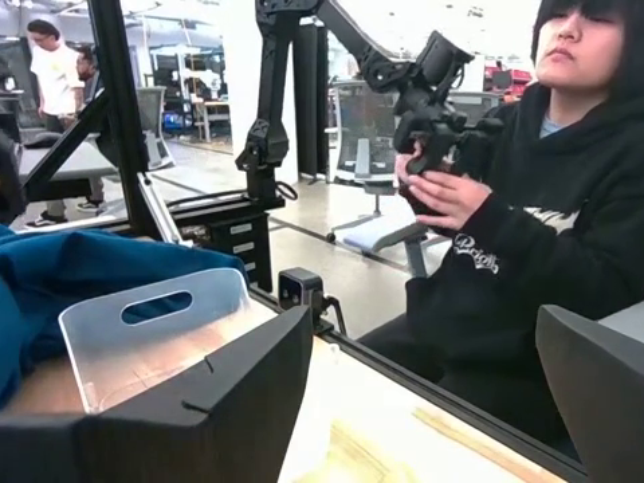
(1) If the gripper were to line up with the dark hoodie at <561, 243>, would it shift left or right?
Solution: right
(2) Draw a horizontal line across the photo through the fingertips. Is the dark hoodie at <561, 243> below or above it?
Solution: above
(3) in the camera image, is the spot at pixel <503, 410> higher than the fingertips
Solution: no
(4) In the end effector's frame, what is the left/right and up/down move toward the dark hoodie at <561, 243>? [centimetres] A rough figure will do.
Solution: 19 to the right, then 12 down
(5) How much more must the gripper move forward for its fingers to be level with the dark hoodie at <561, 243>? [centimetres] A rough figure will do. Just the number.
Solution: 39
